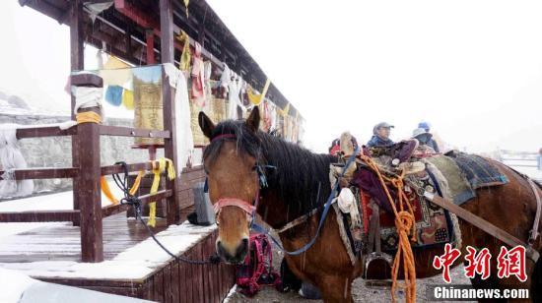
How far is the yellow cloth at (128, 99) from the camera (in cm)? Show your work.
Endpoints: (128, 89), (128, 109)
Physical size ≈ 38.2 cm
Apparent size = 109 - 89 = 20 px
Focal length ≈ 290 px
Distance from the camera = focal length × physical size / apparent size = 290 × 38.2 / 20 = 553.9 cm
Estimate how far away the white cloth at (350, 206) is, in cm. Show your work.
Endpoints: (345, 187), (353, 226)
Physical size ≈ 31.3 cm
Apparent size = √((353 - 345)² + (226 - 187)²) = 40 px
Distance from the camera = focal length × physical size / apparent size = 290 × 31.3 / 40 = 226.9 cm
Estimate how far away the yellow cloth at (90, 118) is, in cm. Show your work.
Endpoints: (75, 117), (101, 117)
Physical size ≈ 21.8 cm
Apparent size = 101 - 75 = 26 px
Distance from the camera = focal length × physical size / apparent size = 290 × 21.8 / 26 = 243.2 cm
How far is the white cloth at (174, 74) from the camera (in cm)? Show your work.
Endpoints: (165, 63), (176, 87)
Physical size ≈ 38.5 cm
Apparent size = √((176 - 165)² + (87 - 63)²) = 26 px
Distance from the camera = focal length × physical size / apparent size = 290 × 38.5 / 26 = 429.4 cm
